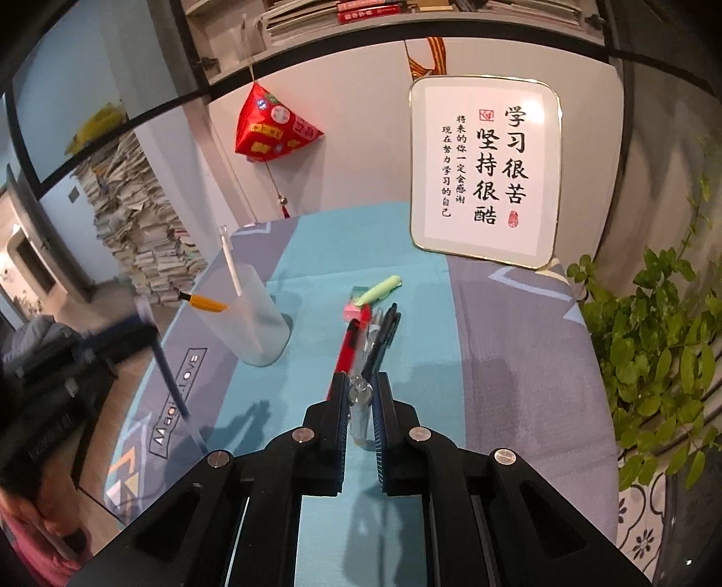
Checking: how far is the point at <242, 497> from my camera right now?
6.2 centimeters
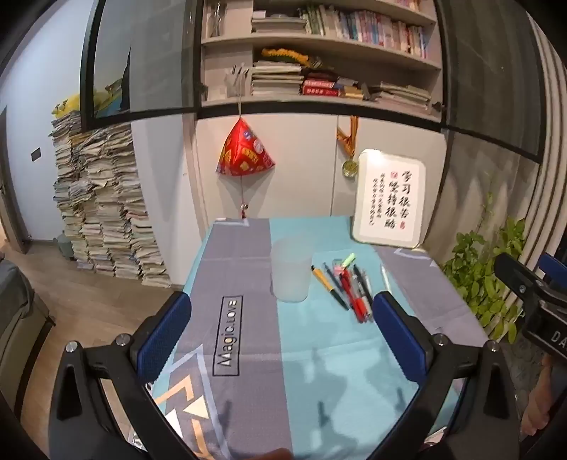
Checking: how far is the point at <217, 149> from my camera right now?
73.4 centimeters
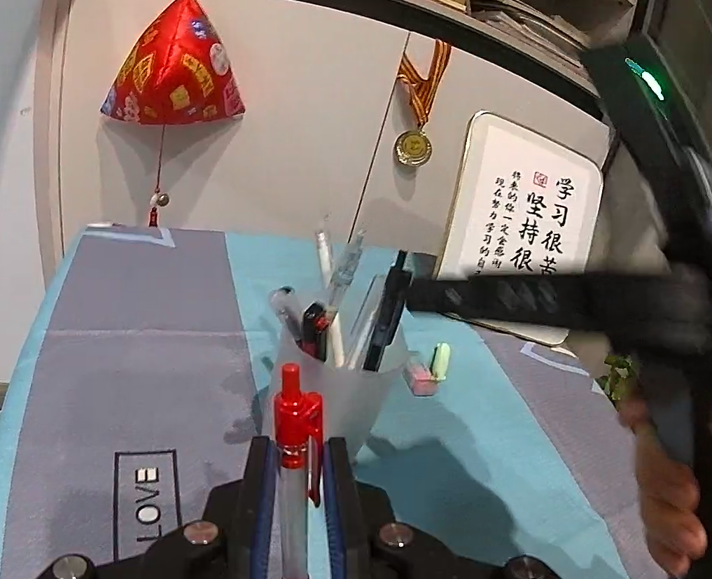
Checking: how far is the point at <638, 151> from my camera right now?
10.0 centimeters
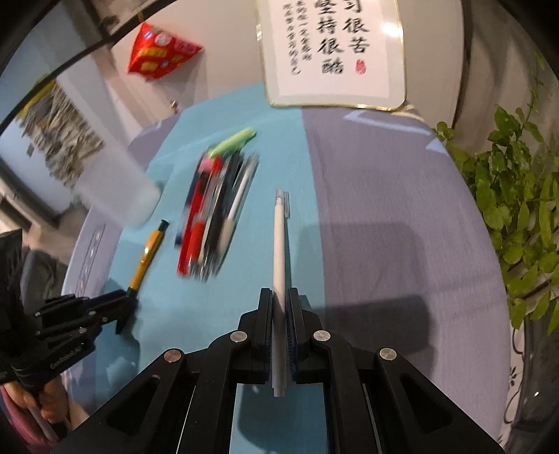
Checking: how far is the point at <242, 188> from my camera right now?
19.9 centimeters
